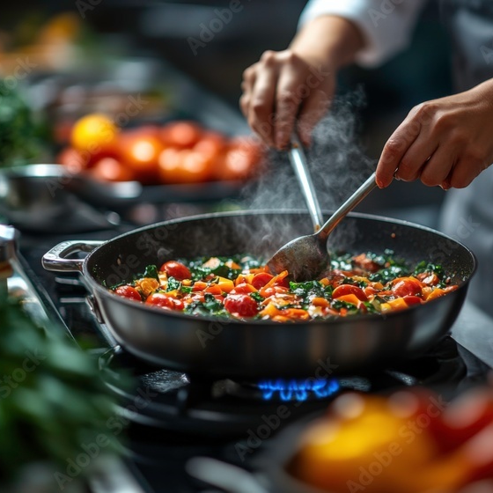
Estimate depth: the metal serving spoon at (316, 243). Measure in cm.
114.5 centimetres or so.

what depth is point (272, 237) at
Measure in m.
About 1.232 metres from the camera.

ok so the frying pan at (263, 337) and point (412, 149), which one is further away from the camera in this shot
That's point (412, 149).

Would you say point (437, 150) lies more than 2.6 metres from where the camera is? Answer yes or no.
no

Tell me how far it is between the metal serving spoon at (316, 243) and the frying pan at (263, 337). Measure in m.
approx 0.248 metres

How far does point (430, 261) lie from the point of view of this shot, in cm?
117.9 centimetres.

